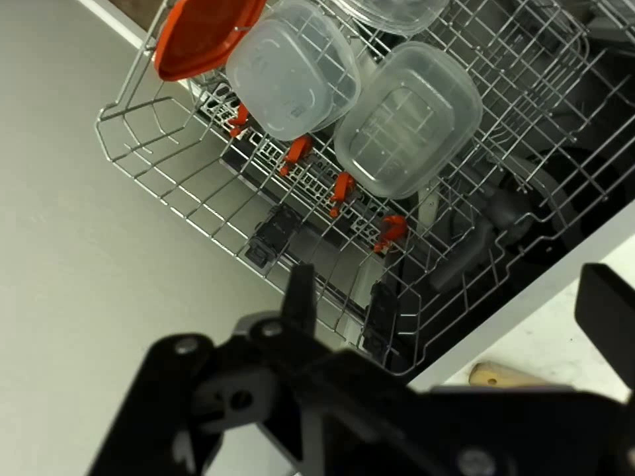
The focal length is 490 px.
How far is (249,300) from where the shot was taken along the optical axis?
806 millimetres

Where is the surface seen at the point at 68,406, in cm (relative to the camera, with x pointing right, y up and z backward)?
(-26.3, -18.0, -54.1)

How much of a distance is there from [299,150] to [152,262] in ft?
0.906

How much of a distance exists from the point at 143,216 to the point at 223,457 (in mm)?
396

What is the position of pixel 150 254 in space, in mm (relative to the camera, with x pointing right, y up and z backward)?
(-249, -25, -751)

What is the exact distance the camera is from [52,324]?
23.32 inches

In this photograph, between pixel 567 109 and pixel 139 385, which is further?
pixel 567 109

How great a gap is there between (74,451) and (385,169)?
48.2 centimetres

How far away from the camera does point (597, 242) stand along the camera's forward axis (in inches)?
14.05

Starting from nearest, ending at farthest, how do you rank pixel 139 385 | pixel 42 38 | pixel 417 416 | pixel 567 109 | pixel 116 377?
pixel 417 416, pixel 139 385, pixel 116 377, pixel 567 109, pixel 42 38

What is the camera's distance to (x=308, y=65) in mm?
591

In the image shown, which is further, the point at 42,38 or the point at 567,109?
the point at 42,38

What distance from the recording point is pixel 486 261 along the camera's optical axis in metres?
0.709

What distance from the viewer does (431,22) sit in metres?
0.605

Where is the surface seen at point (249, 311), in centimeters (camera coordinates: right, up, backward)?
(-10.8, -11.7, -79.0)

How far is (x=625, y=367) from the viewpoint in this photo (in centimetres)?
12.6

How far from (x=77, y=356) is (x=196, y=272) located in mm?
232

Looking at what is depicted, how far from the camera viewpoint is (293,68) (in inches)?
23.82

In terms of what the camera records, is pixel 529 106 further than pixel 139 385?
Yes

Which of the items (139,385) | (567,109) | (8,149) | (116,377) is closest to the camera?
(139,385)

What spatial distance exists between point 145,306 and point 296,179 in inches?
11.41

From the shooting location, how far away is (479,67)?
0.658m

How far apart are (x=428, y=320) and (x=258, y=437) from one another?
29.5 centimetres
